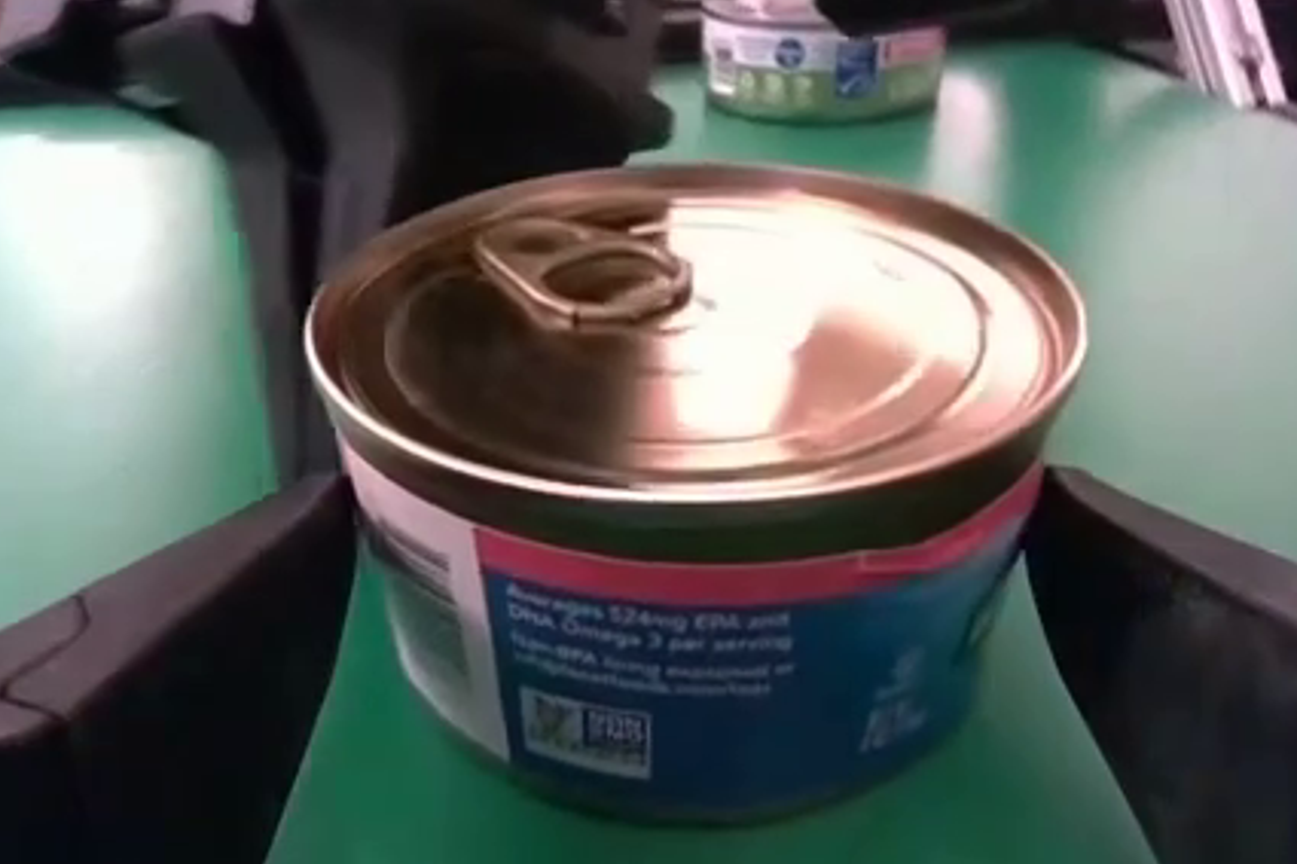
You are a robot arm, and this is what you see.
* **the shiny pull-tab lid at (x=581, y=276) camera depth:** 12 centimetres
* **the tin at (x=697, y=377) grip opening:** 6 centimetres
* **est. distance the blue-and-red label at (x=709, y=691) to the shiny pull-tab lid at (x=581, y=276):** 5 centimetres
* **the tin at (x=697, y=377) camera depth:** 10 centimetres
